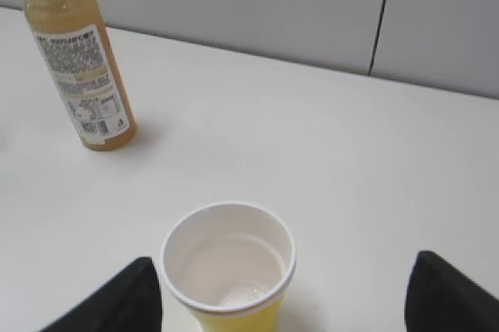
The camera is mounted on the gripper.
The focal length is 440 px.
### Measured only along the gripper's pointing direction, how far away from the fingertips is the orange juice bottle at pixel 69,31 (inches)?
Approximately 9.6 inches.

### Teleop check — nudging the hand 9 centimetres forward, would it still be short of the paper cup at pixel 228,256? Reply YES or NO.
YES.

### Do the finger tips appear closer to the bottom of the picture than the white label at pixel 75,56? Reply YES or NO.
YES.

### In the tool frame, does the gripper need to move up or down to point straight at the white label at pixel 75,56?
Up.

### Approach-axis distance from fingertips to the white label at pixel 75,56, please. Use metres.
Approximately 0.250 metres.

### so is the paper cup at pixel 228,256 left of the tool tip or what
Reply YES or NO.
YES.

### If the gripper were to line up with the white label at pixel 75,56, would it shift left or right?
Left.

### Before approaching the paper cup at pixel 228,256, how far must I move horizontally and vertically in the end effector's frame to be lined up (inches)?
1.4 inches to the left and 3.2 inches down.

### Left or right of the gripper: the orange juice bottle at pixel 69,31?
Left.

